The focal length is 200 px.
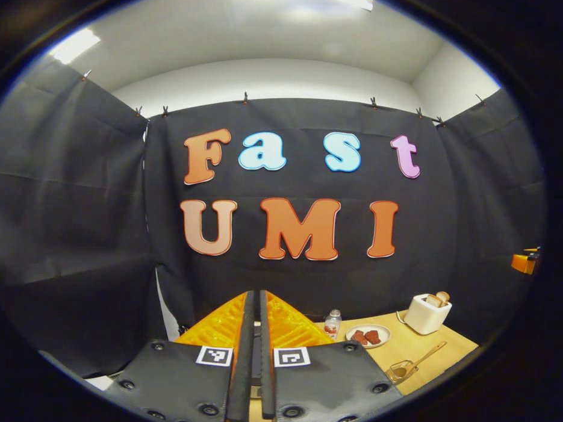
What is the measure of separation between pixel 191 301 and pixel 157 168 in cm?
95.2

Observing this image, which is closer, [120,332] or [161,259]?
[120,332]

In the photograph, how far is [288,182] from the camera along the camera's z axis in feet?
2.918

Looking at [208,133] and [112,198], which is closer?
[112,198]

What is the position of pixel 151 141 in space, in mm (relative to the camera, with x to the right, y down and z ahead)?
(-791, -500, 922)

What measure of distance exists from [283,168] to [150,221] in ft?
2.668

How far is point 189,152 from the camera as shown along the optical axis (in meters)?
0.923

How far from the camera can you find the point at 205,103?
3.149 feet

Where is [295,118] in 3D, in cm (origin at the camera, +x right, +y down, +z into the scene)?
(8.9, -55.9, 91.8)

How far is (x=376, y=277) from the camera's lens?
83.8cm

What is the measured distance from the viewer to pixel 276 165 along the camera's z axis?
90.0cm

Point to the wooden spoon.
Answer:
[427, 356]

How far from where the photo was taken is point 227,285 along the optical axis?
0.886 meters

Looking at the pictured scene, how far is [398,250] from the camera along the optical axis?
84.1cm

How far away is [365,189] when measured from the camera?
872 millimetres

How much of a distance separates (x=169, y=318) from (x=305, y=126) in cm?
153.7

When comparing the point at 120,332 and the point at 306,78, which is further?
the point at 306,78

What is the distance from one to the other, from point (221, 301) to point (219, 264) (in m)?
0.248
